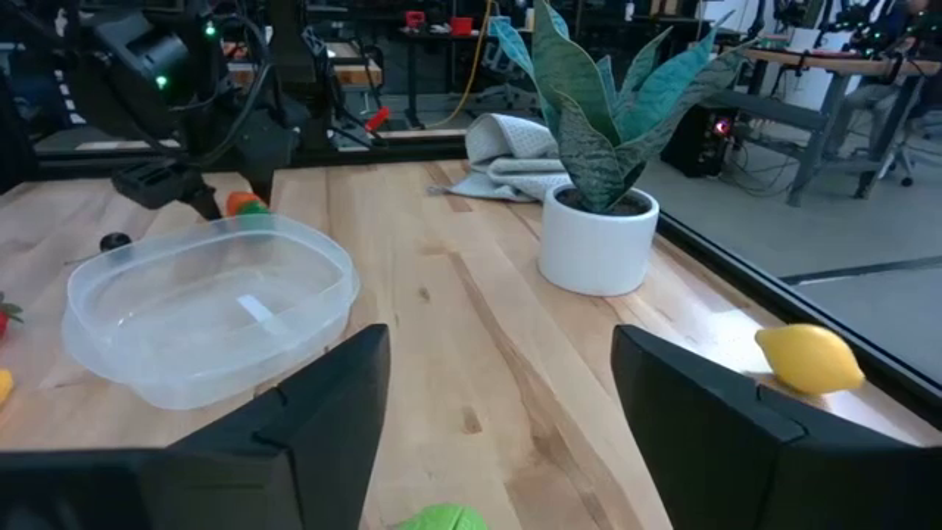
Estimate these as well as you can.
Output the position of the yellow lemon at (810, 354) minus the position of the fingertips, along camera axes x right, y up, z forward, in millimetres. 217, -42, 206
